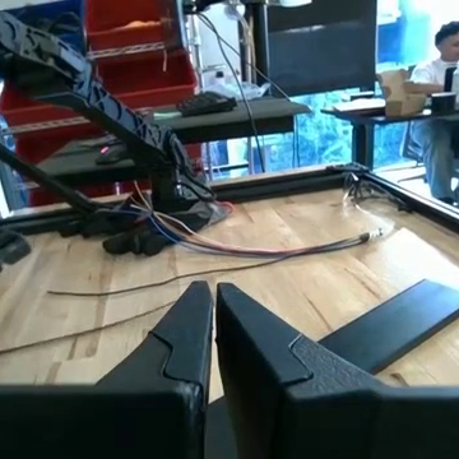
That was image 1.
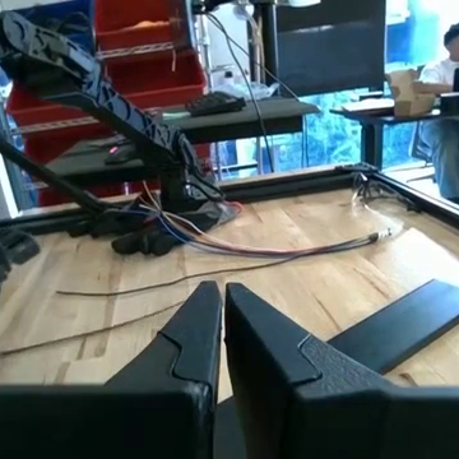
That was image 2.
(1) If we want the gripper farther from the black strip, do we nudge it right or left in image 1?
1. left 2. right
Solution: 1
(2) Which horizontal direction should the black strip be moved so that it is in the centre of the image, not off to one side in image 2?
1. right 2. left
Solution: 2
